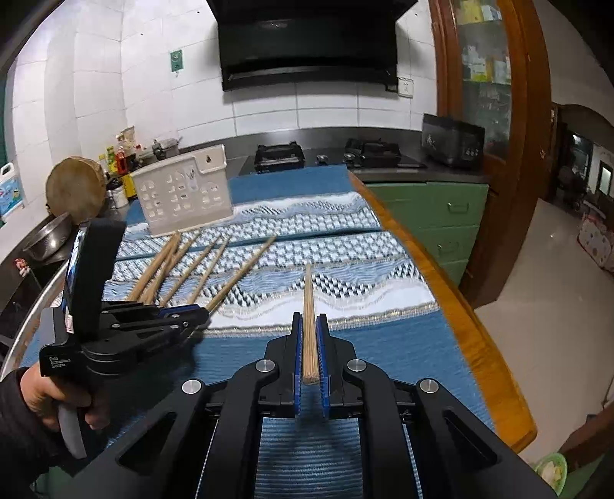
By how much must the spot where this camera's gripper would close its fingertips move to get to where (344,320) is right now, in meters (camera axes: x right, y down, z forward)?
(0.039, 0.025, 0.110)

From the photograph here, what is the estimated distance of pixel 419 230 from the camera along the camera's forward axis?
2.986 feet

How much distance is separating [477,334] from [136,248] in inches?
22.52

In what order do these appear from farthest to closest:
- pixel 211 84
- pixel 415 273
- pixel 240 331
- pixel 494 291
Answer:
pixel 494 291 > pixel 211 84 > pixel 415 273 > pixel 240 331

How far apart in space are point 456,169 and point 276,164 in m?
0.796

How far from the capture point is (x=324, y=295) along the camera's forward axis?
0.269 m

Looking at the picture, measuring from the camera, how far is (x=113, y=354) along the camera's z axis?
0.100m

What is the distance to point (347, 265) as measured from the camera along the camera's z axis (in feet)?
1.017

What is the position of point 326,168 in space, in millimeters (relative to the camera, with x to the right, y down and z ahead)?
(56, -252, 608)

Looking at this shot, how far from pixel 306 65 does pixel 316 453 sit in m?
1.321

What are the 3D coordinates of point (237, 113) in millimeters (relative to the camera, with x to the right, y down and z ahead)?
(-350, -762, 1008)

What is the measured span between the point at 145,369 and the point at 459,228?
1.187m

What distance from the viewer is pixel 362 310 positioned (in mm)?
247

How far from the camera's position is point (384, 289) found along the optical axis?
0.269 meters

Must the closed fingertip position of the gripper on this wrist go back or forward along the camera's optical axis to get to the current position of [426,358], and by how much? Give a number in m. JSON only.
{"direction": "forward", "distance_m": 0.060}

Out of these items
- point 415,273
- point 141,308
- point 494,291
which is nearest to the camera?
point 141,308

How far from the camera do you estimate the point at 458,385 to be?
0.518 ft

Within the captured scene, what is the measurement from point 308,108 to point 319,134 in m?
0.161

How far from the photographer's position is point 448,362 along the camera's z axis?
18.0cm

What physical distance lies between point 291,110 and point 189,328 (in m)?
1.188

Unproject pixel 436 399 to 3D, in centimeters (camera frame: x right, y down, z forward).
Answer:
(3.9, 4.1, 5.4)

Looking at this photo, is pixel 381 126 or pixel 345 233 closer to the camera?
pixel 345 233

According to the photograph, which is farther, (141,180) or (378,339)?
(141,180)

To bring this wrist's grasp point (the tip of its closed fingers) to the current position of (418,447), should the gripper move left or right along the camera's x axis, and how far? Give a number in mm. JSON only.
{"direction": "right", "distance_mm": 31}

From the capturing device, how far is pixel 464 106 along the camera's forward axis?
0.868m

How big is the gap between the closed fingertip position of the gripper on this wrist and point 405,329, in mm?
140
